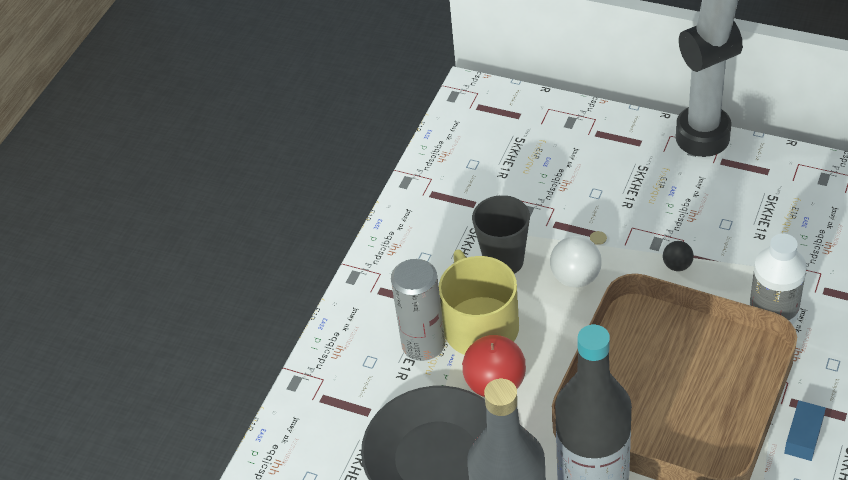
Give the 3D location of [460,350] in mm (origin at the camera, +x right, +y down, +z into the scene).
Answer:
(43, 132, 1754)

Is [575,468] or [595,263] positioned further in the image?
[595,263]

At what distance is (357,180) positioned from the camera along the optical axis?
2.882m

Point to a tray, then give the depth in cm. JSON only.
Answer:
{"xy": [693, 376], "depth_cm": 170.5}

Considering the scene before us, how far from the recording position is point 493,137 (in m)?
1.990

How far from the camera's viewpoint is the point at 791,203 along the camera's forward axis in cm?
186.8

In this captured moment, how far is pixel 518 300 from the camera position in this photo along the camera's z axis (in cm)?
180.3

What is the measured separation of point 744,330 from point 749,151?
0.978 ft

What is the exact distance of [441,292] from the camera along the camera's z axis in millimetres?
1720

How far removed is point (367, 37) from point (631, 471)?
1708 millimetres

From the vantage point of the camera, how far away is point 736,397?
1.681 meters

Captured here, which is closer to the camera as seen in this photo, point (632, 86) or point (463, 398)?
point (463, 398)

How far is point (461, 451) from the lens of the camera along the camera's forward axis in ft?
5.458

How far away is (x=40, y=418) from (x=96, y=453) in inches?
5.34

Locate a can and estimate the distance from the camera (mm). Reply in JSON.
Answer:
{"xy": [418, 309], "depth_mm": 1677}

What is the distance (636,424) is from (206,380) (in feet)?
3.669

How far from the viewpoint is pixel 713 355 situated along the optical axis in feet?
5.648

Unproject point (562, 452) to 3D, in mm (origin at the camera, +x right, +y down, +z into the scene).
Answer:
(141, 216, 1499)

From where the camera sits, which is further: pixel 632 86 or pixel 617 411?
pixel 632 86
